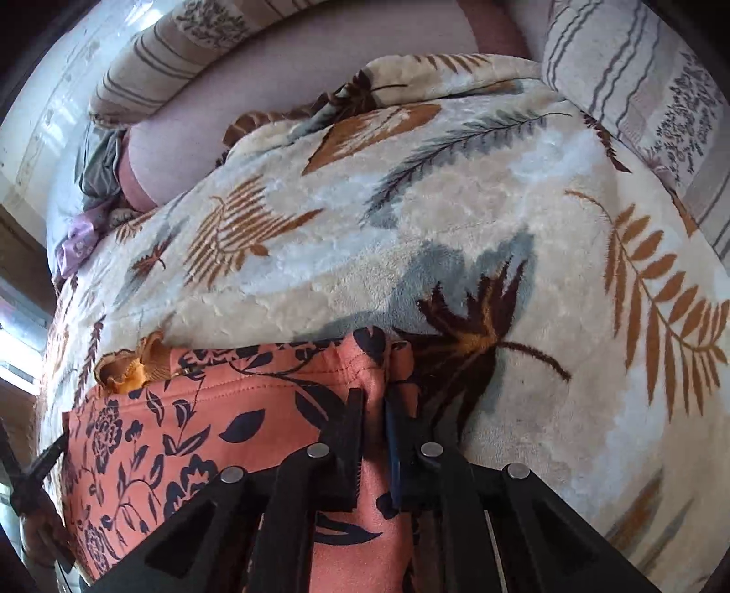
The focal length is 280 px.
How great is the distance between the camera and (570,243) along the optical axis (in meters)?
0.123

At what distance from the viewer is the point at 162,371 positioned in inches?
6.72

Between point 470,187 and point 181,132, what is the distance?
1.501 feet

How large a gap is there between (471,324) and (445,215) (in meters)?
0.078

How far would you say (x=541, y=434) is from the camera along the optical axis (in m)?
0.101

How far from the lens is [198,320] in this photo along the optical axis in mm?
197

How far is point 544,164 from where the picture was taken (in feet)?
0.518

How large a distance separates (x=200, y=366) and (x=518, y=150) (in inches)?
11.44

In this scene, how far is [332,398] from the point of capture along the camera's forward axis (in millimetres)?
113

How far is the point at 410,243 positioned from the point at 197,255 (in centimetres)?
21.5

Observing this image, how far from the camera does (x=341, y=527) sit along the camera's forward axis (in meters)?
0.088

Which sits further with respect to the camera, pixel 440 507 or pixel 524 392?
pixel 524 392

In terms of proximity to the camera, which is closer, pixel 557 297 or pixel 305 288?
pixel 557 297

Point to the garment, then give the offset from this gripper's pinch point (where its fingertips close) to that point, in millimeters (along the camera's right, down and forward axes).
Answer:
[205, 424], offset (-91, 20, -3)

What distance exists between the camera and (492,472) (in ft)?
0.220

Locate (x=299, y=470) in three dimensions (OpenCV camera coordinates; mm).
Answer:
(-19, 39, 64)

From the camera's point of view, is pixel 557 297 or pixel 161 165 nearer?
pixel 557 297

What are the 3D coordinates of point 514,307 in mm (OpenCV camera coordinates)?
(73, -7, 128)
